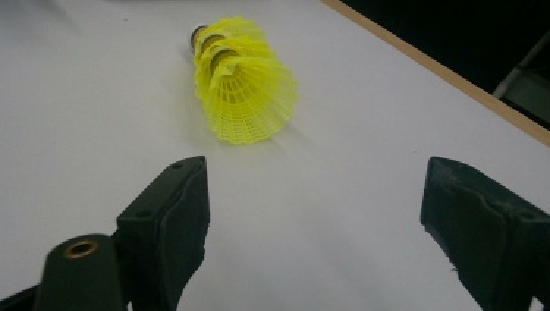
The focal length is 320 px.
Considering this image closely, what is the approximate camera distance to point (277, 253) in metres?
0.176

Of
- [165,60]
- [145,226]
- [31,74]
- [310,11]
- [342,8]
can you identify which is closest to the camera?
[145,226]

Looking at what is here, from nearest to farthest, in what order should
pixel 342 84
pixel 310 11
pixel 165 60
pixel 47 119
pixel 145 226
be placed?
pixel 145 226, pixel 47 119, pixel 165 60, pixel 342 84, pixel 310 11

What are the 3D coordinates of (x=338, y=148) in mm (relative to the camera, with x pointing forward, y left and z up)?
(249, -50, 5)

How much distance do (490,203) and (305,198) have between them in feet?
0.461

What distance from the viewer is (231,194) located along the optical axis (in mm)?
196

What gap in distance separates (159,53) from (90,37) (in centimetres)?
5.8

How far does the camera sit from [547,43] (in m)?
1.259

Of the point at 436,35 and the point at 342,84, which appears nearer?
the point at 342,84

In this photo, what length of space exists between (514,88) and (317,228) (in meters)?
1.640

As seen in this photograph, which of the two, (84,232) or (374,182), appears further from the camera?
(374,182)

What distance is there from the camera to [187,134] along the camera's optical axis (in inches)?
8.79

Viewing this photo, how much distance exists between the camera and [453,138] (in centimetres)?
29.9

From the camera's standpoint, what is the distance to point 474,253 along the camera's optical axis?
0.075 m

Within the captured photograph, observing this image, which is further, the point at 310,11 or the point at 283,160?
the point at 310,11

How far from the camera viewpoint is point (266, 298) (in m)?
0.157

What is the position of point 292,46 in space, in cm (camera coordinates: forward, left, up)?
(35.3, -2.0, 12.1)

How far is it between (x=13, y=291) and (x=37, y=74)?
0.528 ft

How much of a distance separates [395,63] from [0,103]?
37.7cm

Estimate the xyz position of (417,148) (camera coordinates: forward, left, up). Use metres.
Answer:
(0.273, -0.124, 0.006)

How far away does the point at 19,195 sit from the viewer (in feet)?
0.548

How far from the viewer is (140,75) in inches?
10.12

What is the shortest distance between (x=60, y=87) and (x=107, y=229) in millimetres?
125
